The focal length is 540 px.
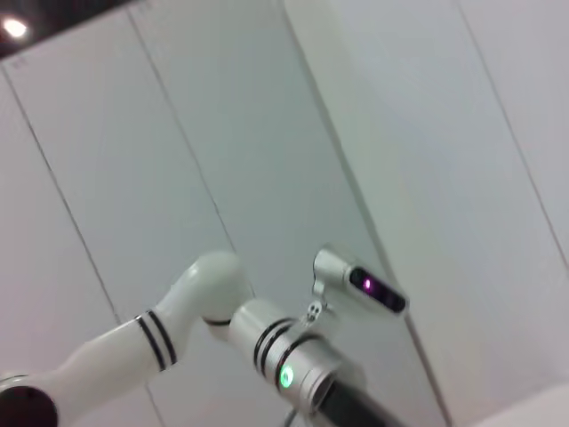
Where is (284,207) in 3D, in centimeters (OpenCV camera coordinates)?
(-1.8, -2.1, 153.5)

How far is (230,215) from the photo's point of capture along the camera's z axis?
1.526 m

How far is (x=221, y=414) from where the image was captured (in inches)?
62.11

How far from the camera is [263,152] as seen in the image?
4.966 ft

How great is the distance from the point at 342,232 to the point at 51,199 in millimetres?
814

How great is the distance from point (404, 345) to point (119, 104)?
1070 mm

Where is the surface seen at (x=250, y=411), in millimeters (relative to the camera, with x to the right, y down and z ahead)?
(-118, 575, 1585)

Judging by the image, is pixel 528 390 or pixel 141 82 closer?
pixel 528 390

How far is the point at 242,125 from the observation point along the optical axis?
1501mm

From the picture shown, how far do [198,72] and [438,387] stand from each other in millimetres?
1151

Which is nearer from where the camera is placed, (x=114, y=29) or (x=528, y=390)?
(x=528, y=390)

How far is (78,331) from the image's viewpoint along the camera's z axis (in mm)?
1519

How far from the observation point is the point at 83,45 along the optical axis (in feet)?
4.760

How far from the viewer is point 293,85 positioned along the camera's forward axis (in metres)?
1.496

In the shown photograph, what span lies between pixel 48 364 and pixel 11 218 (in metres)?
0.418

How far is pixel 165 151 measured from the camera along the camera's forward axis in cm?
149.4

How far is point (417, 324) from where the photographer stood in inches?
61.25

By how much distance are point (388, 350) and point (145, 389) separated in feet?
2.347

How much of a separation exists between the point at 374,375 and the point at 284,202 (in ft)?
1.923

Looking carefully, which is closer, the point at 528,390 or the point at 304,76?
the point at 528,390

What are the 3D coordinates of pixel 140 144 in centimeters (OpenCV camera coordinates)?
(-41.2, -19.4, 148.8)
